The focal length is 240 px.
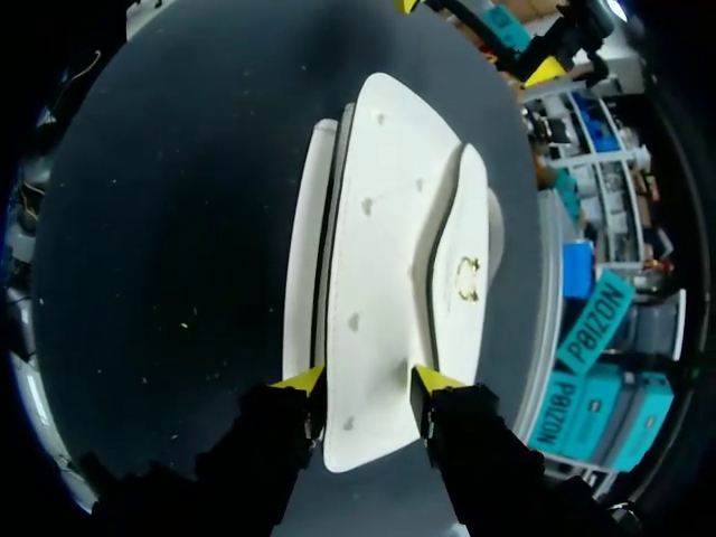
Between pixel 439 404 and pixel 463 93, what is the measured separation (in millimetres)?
377

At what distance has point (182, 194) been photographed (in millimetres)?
93

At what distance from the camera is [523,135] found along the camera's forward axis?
1.305ft

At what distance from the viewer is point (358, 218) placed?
3.65 inches

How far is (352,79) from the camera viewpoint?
149mm

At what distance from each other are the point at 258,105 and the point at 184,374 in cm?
17.0

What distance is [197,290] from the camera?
0.101 m

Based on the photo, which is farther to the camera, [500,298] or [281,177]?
[500,298]

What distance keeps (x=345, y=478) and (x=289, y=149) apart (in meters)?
0.259

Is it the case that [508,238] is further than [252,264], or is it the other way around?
[508,238]

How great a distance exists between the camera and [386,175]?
0.100m

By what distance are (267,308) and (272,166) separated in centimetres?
8.4

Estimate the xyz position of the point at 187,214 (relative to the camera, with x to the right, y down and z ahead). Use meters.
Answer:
(-0.098, -0.034, 0.096)

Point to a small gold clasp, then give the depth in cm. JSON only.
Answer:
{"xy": [469, 279], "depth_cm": 14.1}

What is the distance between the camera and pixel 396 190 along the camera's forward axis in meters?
0.105

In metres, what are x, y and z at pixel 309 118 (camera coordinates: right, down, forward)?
(-0.042, -0.110, 0.132)

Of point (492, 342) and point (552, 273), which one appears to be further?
point (552, 273)

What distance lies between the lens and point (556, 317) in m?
0.616
